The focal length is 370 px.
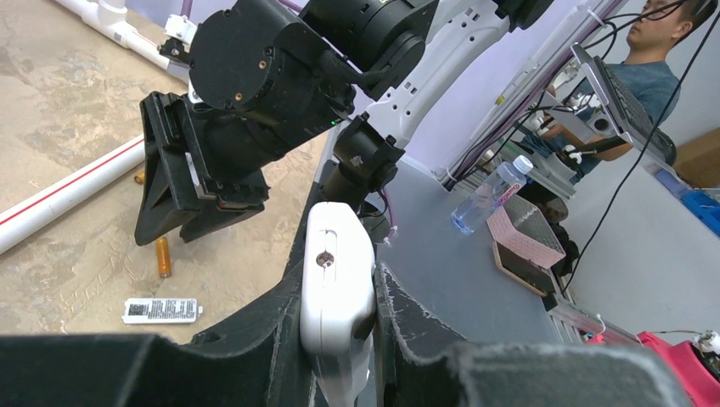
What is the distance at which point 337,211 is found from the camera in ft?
0.378

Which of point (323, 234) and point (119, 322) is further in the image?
point (119, 322)

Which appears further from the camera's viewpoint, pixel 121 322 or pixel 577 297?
pixel 577 297

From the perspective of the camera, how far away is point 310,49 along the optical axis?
211 mm

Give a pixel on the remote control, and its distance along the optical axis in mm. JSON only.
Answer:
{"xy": [338, 289], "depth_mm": 99}

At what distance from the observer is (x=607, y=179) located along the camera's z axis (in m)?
2.474

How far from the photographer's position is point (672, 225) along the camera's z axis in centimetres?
211.7

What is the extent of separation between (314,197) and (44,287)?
32.6 cm

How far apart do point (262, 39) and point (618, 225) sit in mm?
2770

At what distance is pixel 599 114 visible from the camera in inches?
29.08

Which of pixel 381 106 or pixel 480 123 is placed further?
pixel 480 123

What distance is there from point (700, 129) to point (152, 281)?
316.9 centimetres

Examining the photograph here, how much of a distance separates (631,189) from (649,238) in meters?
0.414

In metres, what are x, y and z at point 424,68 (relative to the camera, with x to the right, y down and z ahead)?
(0.071, -0.167, 0.440)

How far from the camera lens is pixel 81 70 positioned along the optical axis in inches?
18.45

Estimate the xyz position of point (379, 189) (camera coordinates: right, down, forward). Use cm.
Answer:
(1.8, -2.3, 49.5)

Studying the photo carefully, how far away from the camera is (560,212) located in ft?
5.246

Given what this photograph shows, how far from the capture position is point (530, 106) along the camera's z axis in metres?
0.724
